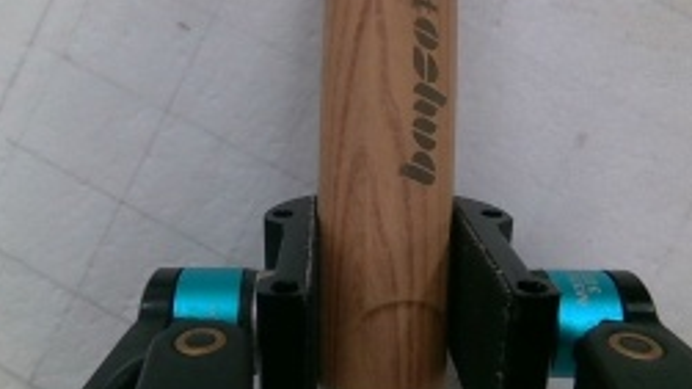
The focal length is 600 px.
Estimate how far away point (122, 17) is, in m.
0.11
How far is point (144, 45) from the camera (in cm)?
11.3
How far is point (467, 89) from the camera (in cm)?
11.0
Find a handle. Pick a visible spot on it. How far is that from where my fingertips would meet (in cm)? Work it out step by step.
Where the fingertips would meet: at (376, 260), depth ≈ 11.4 cm
Handle: at (384, 97), depth ≈ 7.8 cm
Forward = object depth − fingertip depth = 7.8 − 11.4 = -3.6 cm
Right of the fingertips ≈ -0.2 cm
Down from the fingertips ≈ -2.4 cm
Total distance = √(forward² + right² + down²) = √((-3.6)² + (-0.2)² + (-2.4)²) = 4.3 cm
